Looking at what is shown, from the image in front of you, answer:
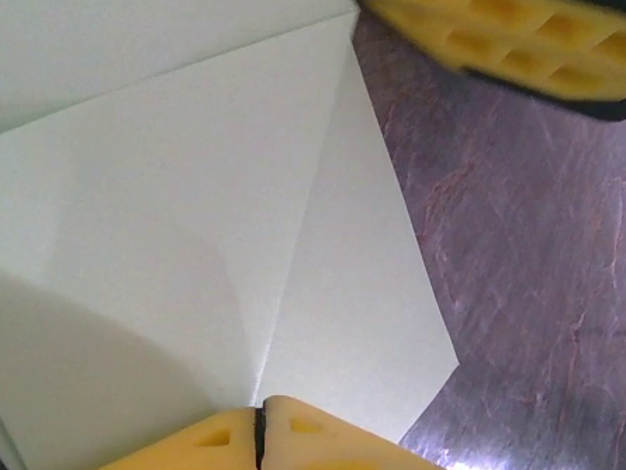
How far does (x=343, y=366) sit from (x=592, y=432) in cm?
15.1

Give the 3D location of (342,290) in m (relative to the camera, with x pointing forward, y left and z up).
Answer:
(0.115, -0.006, -0.011)

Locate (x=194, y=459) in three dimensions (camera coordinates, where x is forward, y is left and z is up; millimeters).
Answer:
(72, 16, -30)

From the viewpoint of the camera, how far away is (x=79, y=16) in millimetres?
75

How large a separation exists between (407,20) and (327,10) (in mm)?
19

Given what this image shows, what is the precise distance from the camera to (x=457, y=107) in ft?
0.490

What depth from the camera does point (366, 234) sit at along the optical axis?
0.396 feet

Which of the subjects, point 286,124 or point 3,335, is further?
point 286,124

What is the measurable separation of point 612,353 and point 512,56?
163 mm

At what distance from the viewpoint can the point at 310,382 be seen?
0.353 feet

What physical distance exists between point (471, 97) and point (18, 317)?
128mm

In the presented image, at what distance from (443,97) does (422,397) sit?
0.246ft

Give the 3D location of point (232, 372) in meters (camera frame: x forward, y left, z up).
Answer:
(0.095, 0.014, -0.024)

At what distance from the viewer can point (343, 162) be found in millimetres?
115

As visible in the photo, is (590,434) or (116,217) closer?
(116,217)

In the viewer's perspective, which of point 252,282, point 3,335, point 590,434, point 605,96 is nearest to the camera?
point 3,335

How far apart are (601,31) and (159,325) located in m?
0.090

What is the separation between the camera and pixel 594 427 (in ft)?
0.716

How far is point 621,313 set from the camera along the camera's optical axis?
243mm

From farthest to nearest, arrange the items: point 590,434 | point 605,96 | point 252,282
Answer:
point 590,434 > point 605,96 > point 252,282

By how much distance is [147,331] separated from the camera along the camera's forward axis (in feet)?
0.273

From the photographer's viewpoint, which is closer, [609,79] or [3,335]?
[3,335]

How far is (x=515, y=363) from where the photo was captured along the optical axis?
0.565 ft
